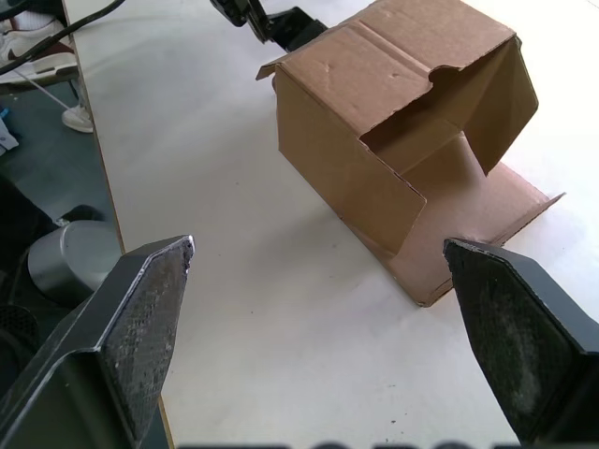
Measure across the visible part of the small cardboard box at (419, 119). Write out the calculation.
Actual size: about 15.0 cm
Endpoints: (340, 24), (515, 233)
Size in pixels = sqrt((515 - 340)^2 + (233 - 24)^2) = 273 px
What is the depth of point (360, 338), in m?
0.186
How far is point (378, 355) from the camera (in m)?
0.180
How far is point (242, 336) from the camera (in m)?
0.194
